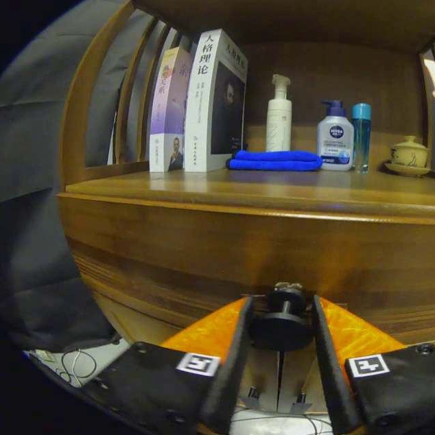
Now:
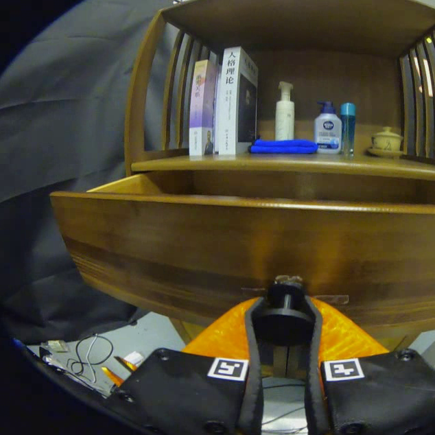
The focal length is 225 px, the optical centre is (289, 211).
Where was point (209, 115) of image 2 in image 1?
[177, 118]
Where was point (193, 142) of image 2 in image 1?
[154, 153]
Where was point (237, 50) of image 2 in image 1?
[217, 33]
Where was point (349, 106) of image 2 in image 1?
[363, 108]
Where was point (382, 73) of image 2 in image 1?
[399, 72]
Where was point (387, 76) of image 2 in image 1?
[405, 75]
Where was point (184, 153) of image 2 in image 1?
[143, 168]
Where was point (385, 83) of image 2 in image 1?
[404, 83]
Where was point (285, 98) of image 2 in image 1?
[280, 96]
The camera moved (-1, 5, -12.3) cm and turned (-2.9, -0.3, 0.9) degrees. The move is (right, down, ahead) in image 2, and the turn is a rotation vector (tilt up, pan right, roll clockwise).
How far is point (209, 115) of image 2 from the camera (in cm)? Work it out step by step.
Same point in image 1: (177, 118)
Lens distortion: too large to triangulate
Estimated depth ≈ 39.3 cm
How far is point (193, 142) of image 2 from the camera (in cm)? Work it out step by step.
Same point in image 1: (154, 153)
Lens distortion: too large to triangulate
Estimated depth ≈ 39.4 cm
